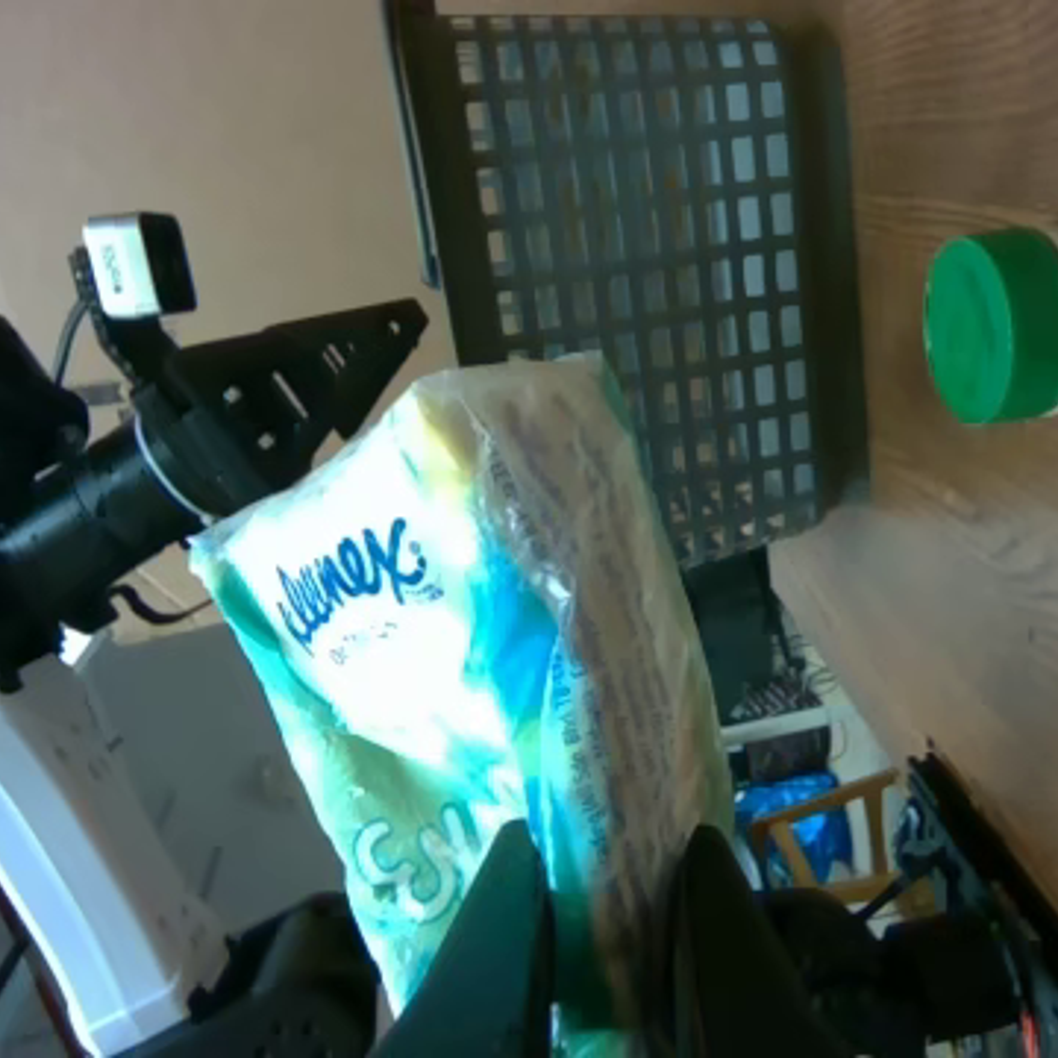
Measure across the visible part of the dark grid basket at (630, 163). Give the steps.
Actual size ≈ 26.4 cm
Edge pixels: (449, 291), (851, 265)
Size in pixels = √((851 - 449)² + (291 - 265)²) = 403 px
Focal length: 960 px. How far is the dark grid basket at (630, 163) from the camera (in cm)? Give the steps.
Depth = focal length · actual size / size in pixels = 960 · 26.4 / 403 = 62.9 cm
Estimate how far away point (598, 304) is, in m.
0.596
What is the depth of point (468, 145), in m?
0.553
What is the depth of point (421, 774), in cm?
9.0
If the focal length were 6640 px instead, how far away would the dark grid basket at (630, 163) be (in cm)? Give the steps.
Depth = focal length · actual size / size in pixels = 6640 · 26.4 / 403 = 435.0 cm
